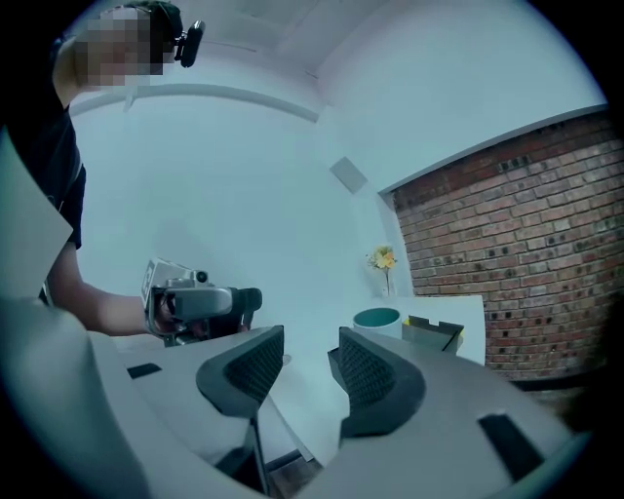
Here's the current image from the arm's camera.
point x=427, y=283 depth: 76.1 cm
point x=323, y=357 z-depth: 42.7 cm
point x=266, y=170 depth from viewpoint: 63.6 cm
